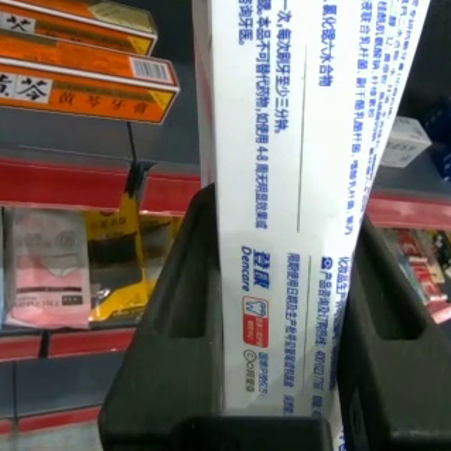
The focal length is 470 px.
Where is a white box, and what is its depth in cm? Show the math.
Location: (409, 140)
Edge pixels: (400, 167), (416, 120)
Size in pixels = sqrt((416 - 400)^2 + (167 - 120)^2) = 50 px
Actual size: about 5.9 cm
Distance from the camera = focal length * actual size / size in pixels = 470 * 5.9 / 50 = 55.5 cm
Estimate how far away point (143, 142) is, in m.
0.400
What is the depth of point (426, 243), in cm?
126.4
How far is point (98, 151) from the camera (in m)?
0.372
